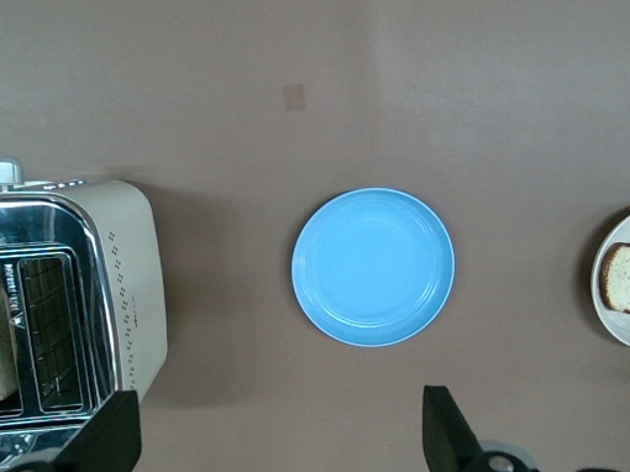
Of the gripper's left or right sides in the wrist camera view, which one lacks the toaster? right
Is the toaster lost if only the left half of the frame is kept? no
